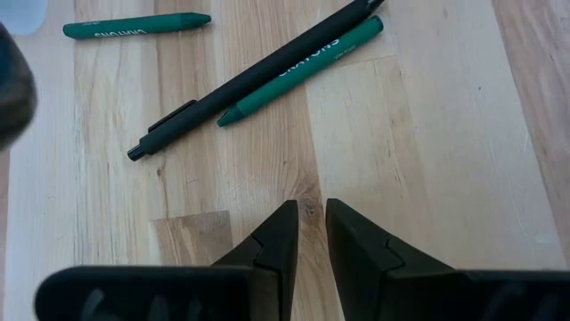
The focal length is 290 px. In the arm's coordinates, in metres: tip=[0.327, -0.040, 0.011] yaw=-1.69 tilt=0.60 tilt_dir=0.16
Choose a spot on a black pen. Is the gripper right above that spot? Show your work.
Black pen: pixel (250, 80)
Going straight down, the gripper lands at: (317, 215)
Error right in the picture: about -0.030 m
Error up in the picture: about 0.063 m
Picture right, in the arm's axes = (cos(yaw), sin(yaw)) = (cos(-1.69), sin(-1.69)) = (-0.119, -0.993)
Picture up, in the arm's axes = (-sin(yaw), cos(yaw)) = (0.993, -0.119)
Move = error right * picture right + error up * picture up = -0.030 * (-0.119, -0.993) + 0.063 * (0.993, -0.119) = (0.066, 0.022) m
Goal = tip + move = (0.327, -0.040) + (0.066, 0.022) = (0.393, -0.018) m
Length of the move = sqrt(0.066^2 + 0.022^2) = 0.070 m
Lined up (within 0.02 m)? 0.070 >= 0.02, so no
